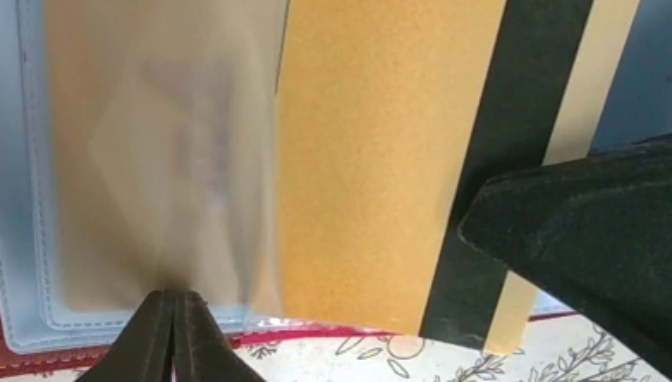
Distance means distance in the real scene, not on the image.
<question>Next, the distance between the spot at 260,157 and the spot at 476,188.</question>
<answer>3.9 cm</answer>
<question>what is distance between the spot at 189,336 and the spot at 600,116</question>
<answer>8.8 cm</answer>
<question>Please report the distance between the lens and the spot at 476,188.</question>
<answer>14.1 cm</answer>
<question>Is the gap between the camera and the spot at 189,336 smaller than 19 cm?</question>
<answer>Yes</answer>
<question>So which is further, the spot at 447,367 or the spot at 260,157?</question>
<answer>The spot at 447,367</answer>
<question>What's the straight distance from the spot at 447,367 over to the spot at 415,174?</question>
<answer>5.9 cm</answer>
